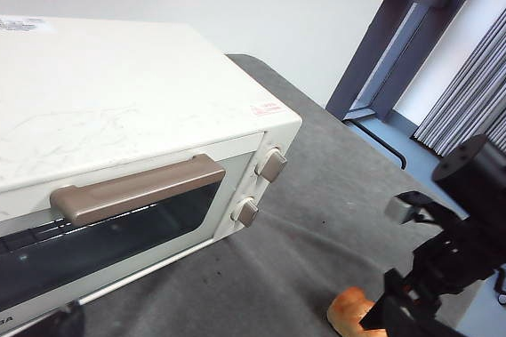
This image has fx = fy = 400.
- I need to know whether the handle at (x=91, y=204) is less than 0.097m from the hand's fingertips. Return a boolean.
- False
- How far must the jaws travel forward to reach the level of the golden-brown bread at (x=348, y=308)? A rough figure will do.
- Roughly 33cm
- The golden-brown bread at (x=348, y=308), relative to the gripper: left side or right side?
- Right
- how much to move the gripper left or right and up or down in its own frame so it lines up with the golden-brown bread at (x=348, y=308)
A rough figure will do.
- 14cm right / 22cm down
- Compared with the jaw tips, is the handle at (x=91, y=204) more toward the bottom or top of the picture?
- Top
